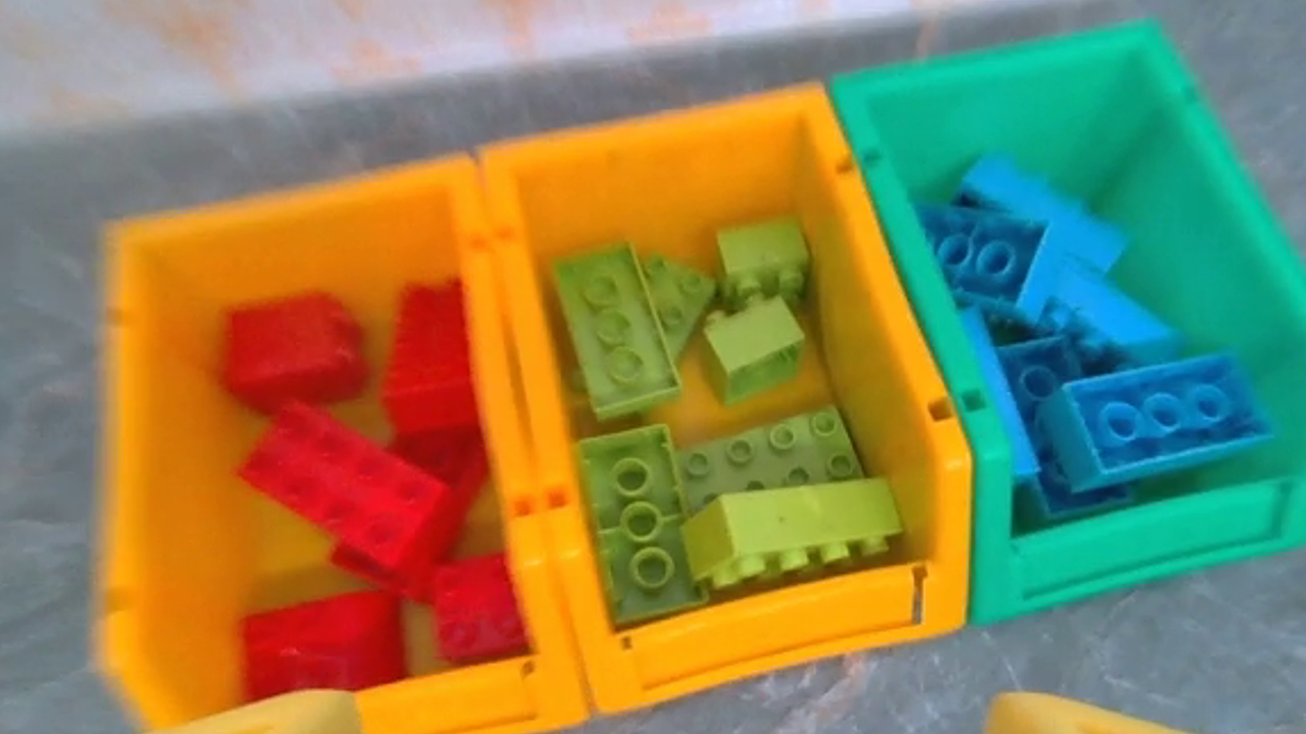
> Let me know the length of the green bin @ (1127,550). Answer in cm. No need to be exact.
It measures roughly 18 centimeters.
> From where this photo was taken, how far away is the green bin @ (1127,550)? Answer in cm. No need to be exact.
It's 28 centimeters away.
